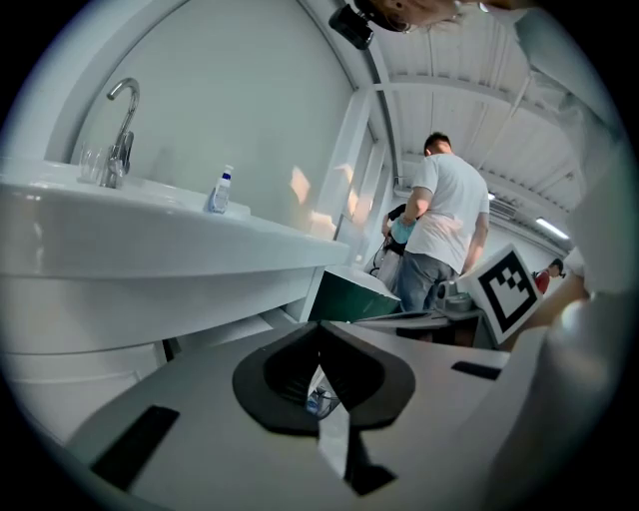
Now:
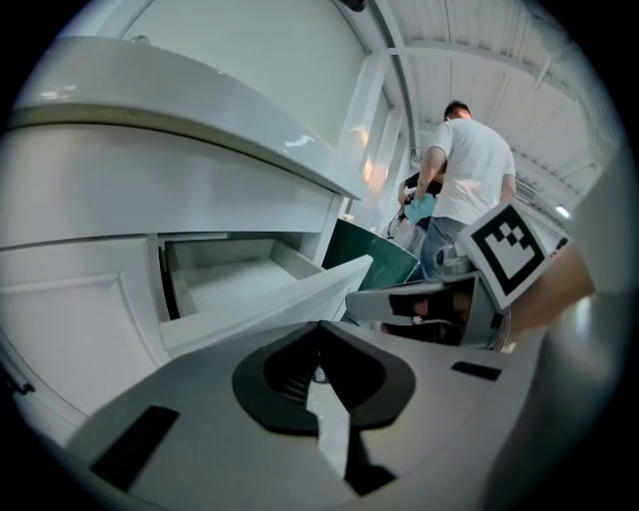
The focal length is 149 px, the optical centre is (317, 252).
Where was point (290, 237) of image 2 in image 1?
hidden
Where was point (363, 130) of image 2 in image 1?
[349, 167]
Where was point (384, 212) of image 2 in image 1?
[370, 240]
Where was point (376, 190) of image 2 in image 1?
[362, 220]
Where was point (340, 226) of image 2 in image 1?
[325, 280]
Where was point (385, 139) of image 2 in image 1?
[370, 171]
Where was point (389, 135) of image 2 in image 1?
[373, 167]
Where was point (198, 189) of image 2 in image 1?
[192, 299]
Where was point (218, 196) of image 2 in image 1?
[210, 300]
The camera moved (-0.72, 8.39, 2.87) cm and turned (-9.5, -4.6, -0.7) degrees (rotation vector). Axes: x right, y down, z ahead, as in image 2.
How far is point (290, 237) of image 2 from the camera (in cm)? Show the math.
In image 1: hidden, so can't triangulate
Estimated depth ≈ 37.6 cm
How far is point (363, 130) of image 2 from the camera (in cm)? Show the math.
In image 1: (349, 167)
Lens distortion: too large to triangulate
Estimated depth ≈ 101.5 cm
